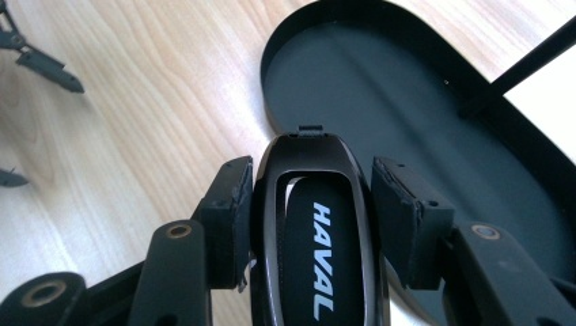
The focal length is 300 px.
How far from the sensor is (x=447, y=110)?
25.2cm

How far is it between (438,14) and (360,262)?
11.42 inches

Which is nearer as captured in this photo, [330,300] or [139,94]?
[330,300]

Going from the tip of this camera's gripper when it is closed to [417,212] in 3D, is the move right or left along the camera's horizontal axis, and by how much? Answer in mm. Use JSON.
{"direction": "right", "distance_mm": 22}

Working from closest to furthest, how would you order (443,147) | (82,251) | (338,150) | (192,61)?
(338,150) → (82,251) → (443,147) → (192,61)

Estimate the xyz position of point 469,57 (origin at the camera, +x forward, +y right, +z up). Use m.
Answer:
(0.268, 0.166, 0.096)

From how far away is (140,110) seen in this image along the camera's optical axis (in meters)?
0.25

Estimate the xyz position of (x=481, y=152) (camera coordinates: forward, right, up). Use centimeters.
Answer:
(24.1, 15.9, 0.8)

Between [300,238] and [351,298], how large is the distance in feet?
0.07

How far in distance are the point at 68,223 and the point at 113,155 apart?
0.06 metres

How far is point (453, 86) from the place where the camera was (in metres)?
0.26

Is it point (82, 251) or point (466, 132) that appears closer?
point (82, 251)

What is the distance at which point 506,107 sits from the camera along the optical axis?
0.23 metres

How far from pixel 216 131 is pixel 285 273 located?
7.14 inches

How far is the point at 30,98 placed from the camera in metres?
0.25

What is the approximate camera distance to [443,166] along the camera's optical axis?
0.778ft

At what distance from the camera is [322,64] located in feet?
0.87

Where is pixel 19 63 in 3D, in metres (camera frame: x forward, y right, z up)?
(0.200, -0.182, 0.068)

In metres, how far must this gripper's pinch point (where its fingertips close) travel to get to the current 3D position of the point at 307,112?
0.15

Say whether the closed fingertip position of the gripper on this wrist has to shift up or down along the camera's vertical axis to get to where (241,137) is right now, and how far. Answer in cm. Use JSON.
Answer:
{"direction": "up", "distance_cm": 2.7}

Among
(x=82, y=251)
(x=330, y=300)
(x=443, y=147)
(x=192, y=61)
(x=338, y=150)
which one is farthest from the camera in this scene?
(x=192, y=61)

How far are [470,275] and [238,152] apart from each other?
0.651ft

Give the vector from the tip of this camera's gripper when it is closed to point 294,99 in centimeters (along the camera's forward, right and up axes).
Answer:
(14.0, -0.3, 6.0)

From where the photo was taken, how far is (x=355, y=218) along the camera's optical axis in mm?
88

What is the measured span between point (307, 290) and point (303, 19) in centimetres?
24.5

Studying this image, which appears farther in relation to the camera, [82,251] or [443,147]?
[443,147]

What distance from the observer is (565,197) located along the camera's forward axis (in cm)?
22.4
